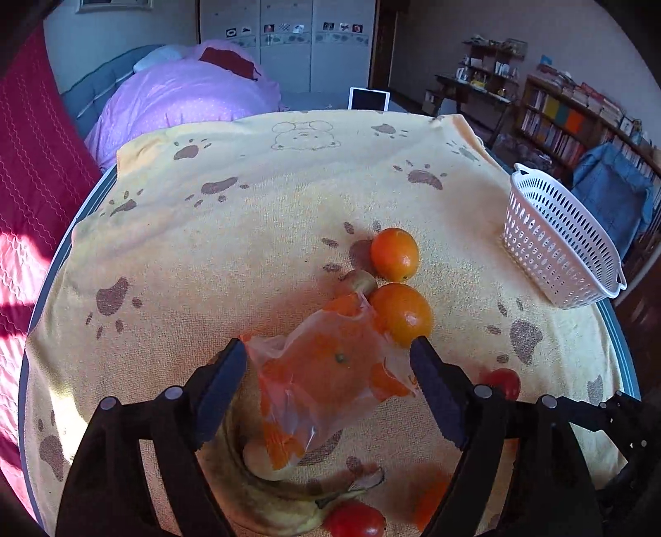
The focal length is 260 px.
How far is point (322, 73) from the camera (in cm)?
271.7
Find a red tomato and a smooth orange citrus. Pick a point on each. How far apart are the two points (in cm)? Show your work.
Red tomato: at (503, 379), depth ≈ 12.5 cm
Smooth orange citrus: at (393, 250), depth ≈ 17.7 cm
Gap across the image ≈ 10.8 cm
Depth gap = 17.7 - 12.5 = 5.2 cm
Total distance = √(gap across the image² + depth gap²) = √(10.8² + 5.2²) = 12.0 cm
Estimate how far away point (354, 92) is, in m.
1.18
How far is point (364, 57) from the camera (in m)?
2.55
